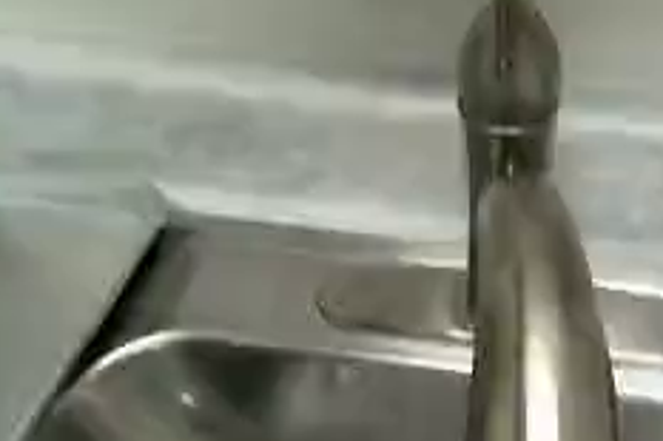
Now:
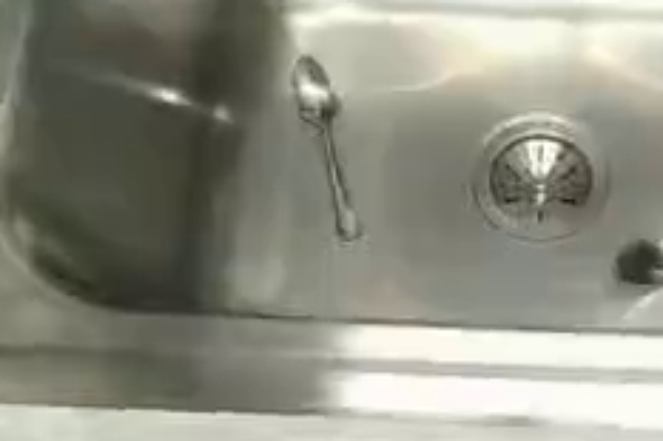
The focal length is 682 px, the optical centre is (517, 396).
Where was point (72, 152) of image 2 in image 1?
out of view
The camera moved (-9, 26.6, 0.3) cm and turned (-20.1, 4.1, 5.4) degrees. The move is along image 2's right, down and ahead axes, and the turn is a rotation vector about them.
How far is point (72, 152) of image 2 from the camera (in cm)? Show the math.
Match in image 1: out of view, so can't triangulate
Estimated depth ≈ 37.7 cm
